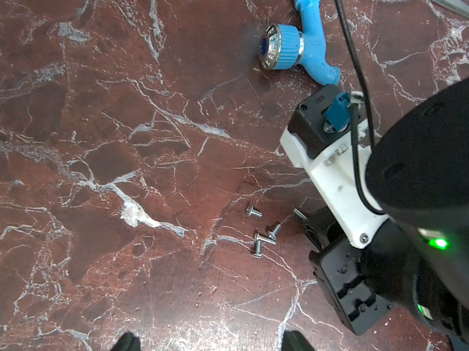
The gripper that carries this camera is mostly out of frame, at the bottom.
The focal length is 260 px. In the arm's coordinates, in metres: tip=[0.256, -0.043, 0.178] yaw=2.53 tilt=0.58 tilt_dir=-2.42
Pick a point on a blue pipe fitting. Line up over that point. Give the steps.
Blue pipe fitting: at (310, 40)
Where the gripper would land: (185, 267)
Gap right in the picture ≈ 0.122 m
Gap up in the picture ≈ 0.213 m
Picture right, in the arm's axes = (cos(yaw), sin(yaw)) = (cos(2.53), sin(2.53)) = (-0.819, 0.574)
Picture up, in the arm's axes = (-sin(yaw), cos(yaw)) = (-0.574, -0.819)
Move = gap right · picture right + gap up · picture up = 0.122 · (-0.819, 0.574) + 0.213 · (-0.574, -0.819) = (-0.222, -0.104) m
New position = tip + move = (0.256, -0.043) + (-0.222, -0.104) = (0.034, -0.147) m
Length of the move = √((-0.222)² + (-0.104)²) = 0.245 m
Lined up before moving (within 0.02 m)? 0.245 ≥ 0.02, so no
